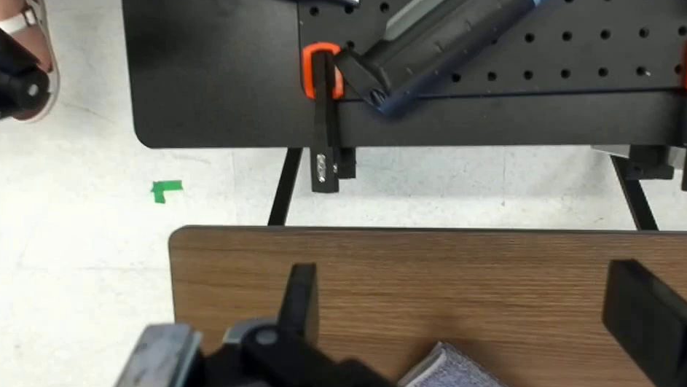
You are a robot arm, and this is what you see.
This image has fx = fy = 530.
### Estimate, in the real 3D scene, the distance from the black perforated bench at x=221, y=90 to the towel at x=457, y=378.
Straight line: 0.33 m.

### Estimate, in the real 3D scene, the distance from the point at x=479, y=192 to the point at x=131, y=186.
Straight line: 0.91 m.

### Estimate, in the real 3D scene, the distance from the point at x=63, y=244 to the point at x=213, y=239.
Straight line: 1.18 m.

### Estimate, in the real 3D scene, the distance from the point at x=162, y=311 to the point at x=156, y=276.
Straight line: 0.10 m.

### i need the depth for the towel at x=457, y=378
That's 0.49 m.

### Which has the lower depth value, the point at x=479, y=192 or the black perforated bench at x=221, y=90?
It's the black perforated bench at x=221, y=90.

